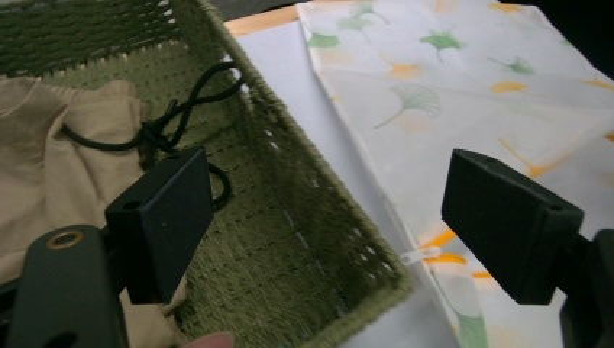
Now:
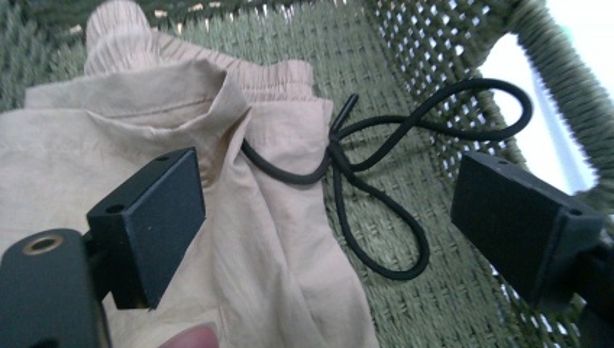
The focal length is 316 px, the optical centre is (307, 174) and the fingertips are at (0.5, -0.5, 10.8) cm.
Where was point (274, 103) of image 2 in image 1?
[92, 104]
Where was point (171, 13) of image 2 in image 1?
[30, 70]
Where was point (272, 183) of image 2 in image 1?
[91, 151]
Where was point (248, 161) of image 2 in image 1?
[71, 140]
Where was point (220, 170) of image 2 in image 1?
[44, 144]
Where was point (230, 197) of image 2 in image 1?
[53, 160]
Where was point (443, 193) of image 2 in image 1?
[247, 152]
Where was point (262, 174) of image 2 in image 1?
[83, 147]
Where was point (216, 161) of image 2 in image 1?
[43, 141]
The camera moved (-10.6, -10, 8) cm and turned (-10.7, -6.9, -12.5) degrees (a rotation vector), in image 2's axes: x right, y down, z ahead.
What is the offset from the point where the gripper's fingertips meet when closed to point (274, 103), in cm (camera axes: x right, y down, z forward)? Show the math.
In image 1: (92, 104)
Lens distortion: small
Without the rotation = (92, 104) rotated by (10.7, 6.9, 12.5) degrees = (157, 4)
Parallax in x = 157 - 274 = -117 px
Pixels from centre = 157 - 307 = -150 px
Depth = (focal length × move right - pixels from centre × move ahead) / parallax = (316 × (-10.6) - (-150) × 8) / (-117) = (-3349.6 - (-1200)) / (-117) = -2149.6 / (-117) = 18.4 cm
Right of the camera = (x - centre x) × depth / focal length = (274 - 307) × 18.4 / 316 = -1.9 cm
Down from the camera = (y - centre y) × depth / focal length = (103 - 174) × 18.4 / 316 = -4.1 cm
From the fingertips = (right, down, depth) - fingertips = (-1.9, -4.1, 18.4) - (0.5, -0.5, 10.8) = (-2.4, -3.6, 7.6) cm
Would closing now pinch that exact spot? no
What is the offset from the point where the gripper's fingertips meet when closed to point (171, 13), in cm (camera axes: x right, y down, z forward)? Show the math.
In image 1: (30, 70)
Lens distortion: small
Without the rotation = (30, 70) rotated by (10.7, 6.9, 12.5) degrees = (103, -43)
Parallax in x = 103 - 171 = -68 px
Pixels from centre = 103 - 307 = -204 px
Depth = (focal length × move right - pixels from centre × move ahead) / parallax = (316 × (-10.6) - (-204) × 8) / (-68) = (-3349.6 - (-1632)) / (-68) = -1717.6 / (-68) = 25.3 cm
Right of the camera ≈ -11.0 cm
Down from the camera ≈ -13.0 cm
From the fingertips = (right, down, depth) - fingertips = (-11.0, -13.0, 25.3) - (0.5, -0.5, 10.8) = (-11.5, -12.5, 14.5) cm
Would closing now pinch that exact spot? no
